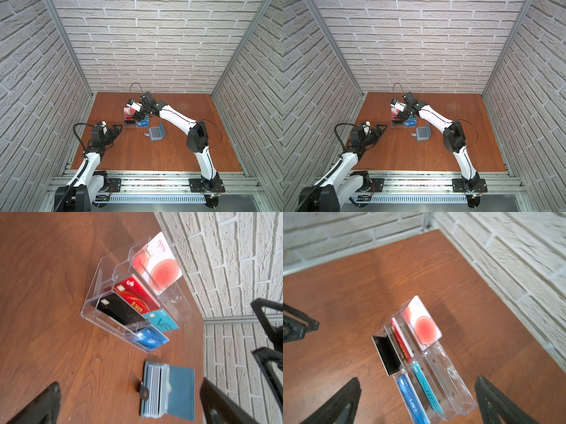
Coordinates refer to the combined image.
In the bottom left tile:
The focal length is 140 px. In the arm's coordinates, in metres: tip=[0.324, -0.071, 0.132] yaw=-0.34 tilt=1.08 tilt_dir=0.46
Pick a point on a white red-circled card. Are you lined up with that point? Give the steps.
White red-circled card: pixel (158, 262)
Where the gripper would land, going straight down: (45, 368)
Gap right in the image ≈ 0.098 m
Gap up in the image ≈ 0.134 m
Image right, in the arm's axes = (cos(yaw), sin(yaw)) = (cos(-0.34), sin(-0.34)) = (0.943, -0.333)
Image up, in the arm's axes = (-sin(yaw), cos(yaw)) = (0.333, 0.943)
Move = gap right * image right + gap up * image up = 0.098 * (0.943, -0.333) + 0.134 * (0.333, 0.943) = (0.137, 0.094) m
New position = tip + move = (0.324, -0.071) + (0.137, 0.094) = (0.461, 0.023) m
Length of the move = sqrt(0.137^2 + 0.094^2) = 0.166 m
Lined up (within 0.02 m)? 0.166 >= 0.02, so no
